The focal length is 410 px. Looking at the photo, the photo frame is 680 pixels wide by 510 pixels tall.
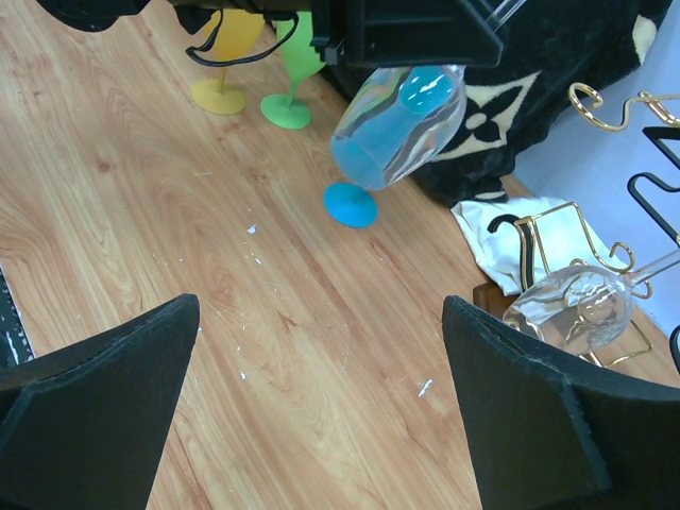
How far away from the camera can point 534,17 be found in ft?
1.530

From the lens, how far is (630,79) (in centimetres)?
57.3

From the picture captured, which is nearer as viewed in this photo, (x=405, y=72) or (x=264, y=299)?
(x=405, y=72)

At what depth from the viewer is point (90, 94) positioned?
1.637 feet

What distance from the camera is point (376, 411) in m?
0.396

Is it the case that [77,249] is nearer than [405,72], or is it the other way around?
[405,72]

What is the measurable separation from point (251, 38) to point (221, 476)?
1.501ft

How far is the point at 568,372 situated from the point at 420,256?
0.455 m

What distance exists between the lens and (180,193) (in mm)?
461

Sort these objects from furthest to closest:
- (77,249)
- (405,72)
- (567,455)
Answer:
(77,249) > (405,72) > (567,455)

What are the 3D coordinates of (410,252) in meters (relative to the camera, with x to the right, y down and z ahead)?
(0.094, 0.000, 0.528)

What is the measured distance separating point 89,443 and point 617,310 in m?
0.341

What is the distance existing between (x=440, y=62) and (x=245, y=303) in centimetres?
28.1

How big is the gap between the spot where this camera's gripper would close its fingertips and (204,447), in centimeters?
24.9

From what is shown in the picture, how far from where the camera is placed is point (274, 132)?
0.570m

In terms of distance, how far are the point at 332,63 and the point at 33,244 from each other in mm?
327

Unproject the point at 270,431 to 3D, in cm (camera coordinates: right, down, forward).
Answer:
(-5.7, 15.5, 35.4)

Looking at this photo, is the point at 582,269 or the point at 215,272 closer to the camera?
the point at 582,269

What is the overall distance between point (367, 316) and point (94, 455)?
378 millimetres

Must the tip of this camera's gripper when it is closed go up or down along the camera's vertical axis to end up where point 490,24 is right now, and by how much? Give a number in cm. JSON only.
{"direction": "up", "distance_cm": 14.5}

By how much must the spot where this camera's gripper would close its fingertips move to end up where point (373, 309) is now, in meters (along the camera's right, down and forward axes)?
(0.047, 0.044, 0.311)

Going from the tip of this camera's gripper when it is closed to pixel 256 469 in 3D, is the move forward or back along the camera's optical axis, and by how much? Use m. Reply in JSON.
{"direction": "forward", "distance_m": 0.186}

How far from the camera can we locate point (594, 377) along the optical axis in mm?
76

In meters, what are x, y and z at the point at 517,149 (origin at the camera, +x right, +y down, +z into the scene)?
(0.257, -0.146, 0.584)

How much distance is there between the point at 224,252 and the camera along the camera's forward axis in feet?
1.436

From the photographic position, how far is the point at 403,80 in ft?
1.179

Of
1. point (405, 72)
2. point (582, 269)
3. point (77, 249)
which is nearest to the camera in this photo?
point (582, 269)
